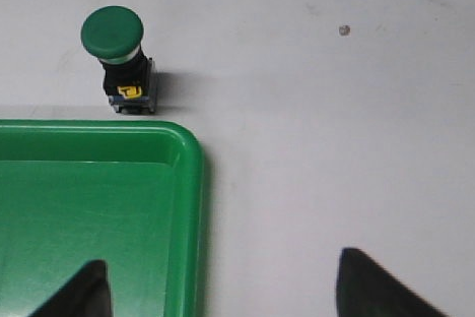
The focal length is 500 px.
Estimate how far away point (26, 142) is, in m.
0.342
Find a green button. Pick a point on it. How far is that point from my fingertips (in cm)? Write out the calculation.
Where the fingertips would meet: pixel (230, 293), depth ~ 11.7 cm
Green button: pixel (112, 30), depth ~ 30.5 cm
Forward = object depth - fingertip depth = 30.5 - 11.7 = 18.8 cm
Right of the fingertips ~ -6.7 cm
Down from the fingertips ~ -10.8 cm
Total distance = sqrt(forward**2 + right**2 + down**2) = sqrt(18.8**2 + (-6.7)**2 + (-10.8)**2) = 22.7 cm
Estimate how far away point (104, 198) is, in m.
0.340
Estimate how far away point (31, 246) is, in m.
0.328
